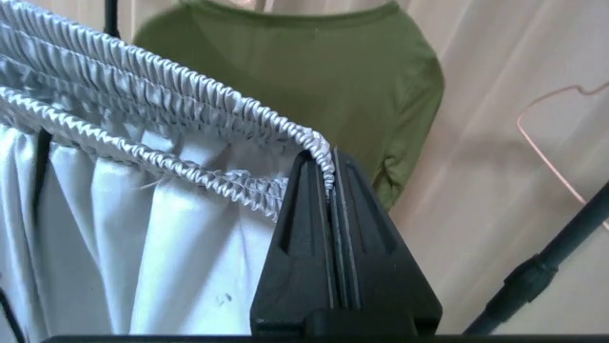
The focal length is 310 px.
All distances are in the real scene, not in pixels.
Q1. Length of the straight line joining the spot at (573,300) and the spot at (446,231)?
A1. 0.290 m.

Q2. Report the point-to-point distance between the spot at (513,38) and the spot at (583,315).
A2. 0.603 m.

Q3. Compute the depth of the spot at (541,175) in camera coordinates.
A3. 0.568 m.

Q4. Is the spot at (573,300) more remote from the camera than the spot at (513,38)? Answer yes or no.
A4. Yes.

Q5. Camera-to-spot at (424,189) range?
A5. 0.656 m.

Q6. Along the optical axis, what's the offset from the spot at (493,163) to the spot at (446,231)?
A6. 0.093 m.

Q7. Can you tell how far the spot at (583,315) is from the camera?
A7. 0.655 m.

